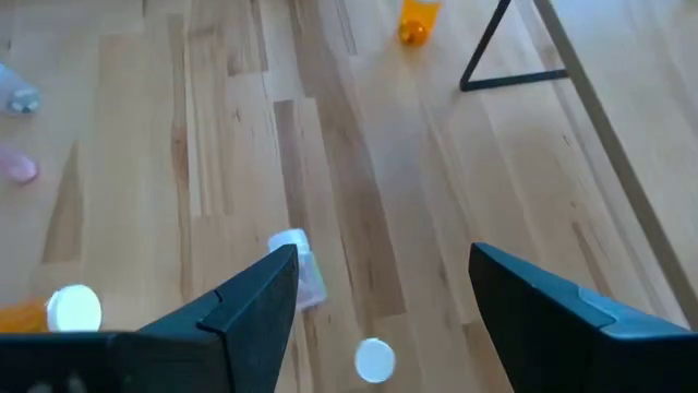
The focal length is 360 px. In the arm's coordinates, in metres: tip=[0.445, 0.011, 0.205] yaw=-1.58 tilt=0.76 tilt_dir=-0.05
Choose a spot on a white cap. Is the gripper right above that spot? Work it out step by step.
White cap: at (73, 309)
Spot straight below the gripper: (359, 313)
Gap right in the picture ≈ -0.219 m
Gap up in the picture ≈ -0.002 m
Picture right, in the arm's axes = (cos(yaw), sin(yaw)) = (cos(-1.58), sin(-1.58)) = (-0.009, -1.000)
Picture up, in the arm's axes = (-sin(yaw), cos(yaw)) = (1.000, -0.009)
Move = gap right × picture right + gap up × picture up = -0.219 × (-0.009, -1.000) + (-0.002) × (1.000, -0.009) = (0.000, 0.219) m
Goal = tip + move = (0.445, 0.011) + (0.000, 0.219) = (0.445, 0.230) m
Length of the move = √(0.000² + 0.219²) = 0.219 m
Lined up (within 0.02 m)? 0.219 ≥ 0.02, so no
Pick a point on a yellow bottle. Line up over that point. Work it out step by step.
Yellow bottle: at (418, 22)
Spot straight below the gripper: (359, 313)
Gap right in the picture ≈ 0.062 m
Gap up in the picture ≈ 0.302 m
Picture right, in the arm's axes = (cos(yaw), sin(yaw)) = (cos(-1.58), sin(-1.58)) = (-0.009, -1.000)
Picture up, in the arm's axes = (-sin(yaw), cos(yaw)) = (1.000, -0.009)
Move = gap right × picture right + gap up × picture up = 0.062 × (-0.009, -1.000) + 0.302 × (1.000, -0.009) = (0.301, -0.065) m
Goal = tip + move = (0.445, 0.011) + (0.301, -0.065) = (0.746, -0.054) m
Length of the move = √(0.301² + (-0.065)²) = 0.308 m
Lined up before the move (within 0.02 m)? 0.308 ≥ 0.02, so no
